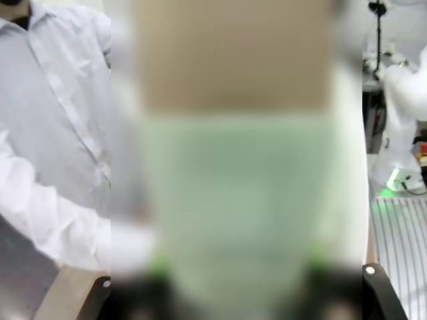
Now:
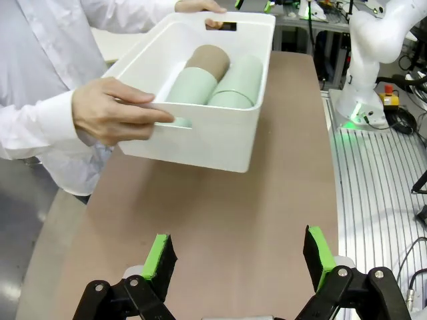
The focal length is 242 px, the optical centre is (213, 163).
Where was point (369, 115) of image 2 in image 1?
[406, 179]
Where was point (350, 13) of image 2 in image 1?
[377, 70]
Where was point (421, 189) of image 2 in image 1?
out of view
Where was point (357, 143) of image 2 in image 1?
[394, 213]
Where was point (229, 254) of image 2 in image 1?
out of view
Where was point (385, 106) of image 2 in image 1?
[422, 167]
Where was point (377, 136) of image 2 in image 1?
[415, 202]
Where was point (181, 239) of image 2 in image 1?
out of view
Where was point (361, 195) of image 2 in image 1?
[399, 270]
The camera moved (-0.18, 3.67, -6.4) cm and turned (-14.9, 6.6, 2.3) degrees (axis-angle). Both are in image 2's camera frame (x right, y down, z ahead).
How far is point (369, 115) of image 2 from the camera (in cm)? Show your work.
In image 1: (406, 179)
Lens distortion: too large to triangulate
Depth by eye ≈ 77.7 cm
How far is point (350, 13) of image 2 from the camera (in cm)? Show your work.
In image 1: (377, 70)
Lens distortion: too large to triangulate
Depth by eye ≈ 147.9 cm
